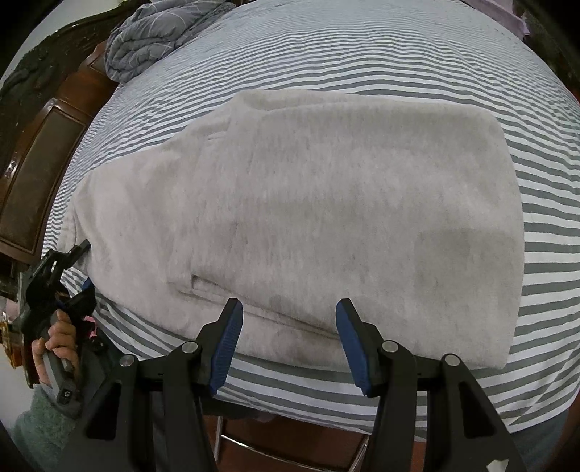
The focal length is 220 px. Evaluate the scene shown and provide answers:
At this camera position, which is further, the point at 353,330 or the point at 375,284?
the point at 375,284

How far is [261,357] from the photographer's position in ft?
0.49

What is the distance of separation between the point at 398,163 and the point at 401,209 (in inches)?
1.50

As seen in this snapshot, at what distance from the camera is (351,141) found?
162 millimetres

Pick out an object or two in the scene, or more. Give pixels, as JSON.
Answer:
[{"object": "dark wooden headboard", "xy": [40, 146]}, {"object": "grey-and-white striped bed", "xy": [362, 54]}, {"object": "rolled grey quilt", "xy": [160, 33]}]

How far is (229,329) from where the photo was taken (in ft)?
0.29

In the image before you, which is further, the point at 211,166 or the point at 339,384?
the point at 211,166

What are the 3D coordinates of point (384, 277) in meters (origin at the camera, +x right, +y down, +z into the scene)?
(0.062, 0.020, 0.134)

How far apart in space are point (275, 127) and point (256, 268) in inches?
4.90

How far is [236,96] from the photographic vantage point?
0.668 ft

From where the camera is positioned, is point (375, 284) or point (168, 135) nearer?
point (375, 284)

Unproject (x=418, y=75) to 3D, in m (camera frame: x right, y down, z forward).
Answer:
(0.147, -0.193, 0.164)

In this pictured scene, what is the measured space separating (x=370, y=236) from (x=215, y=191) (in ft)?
0.46

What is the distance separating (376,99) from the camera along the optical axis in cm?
15.9

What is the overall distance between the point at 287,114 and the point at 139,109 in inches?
18.12

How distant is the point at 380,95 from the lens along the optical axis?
16.9 cm

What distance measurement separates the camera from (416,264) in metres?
0.13

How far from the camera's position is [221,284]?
16.9cm
